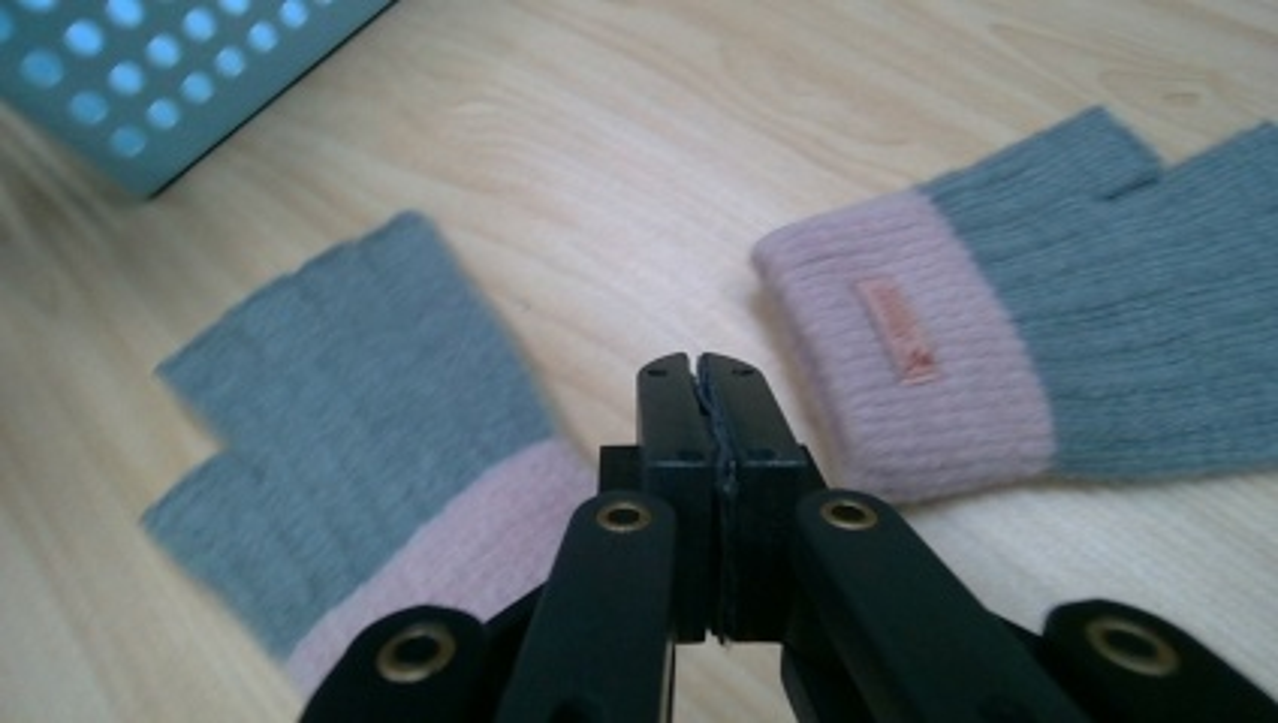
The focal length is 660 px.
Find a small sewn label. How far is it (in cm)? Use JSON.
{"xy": [899, 323], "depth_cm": 16.7}
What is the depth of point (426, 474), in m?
0.172
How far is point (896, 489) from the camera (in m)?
0.157
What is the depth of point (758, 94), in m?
0.226
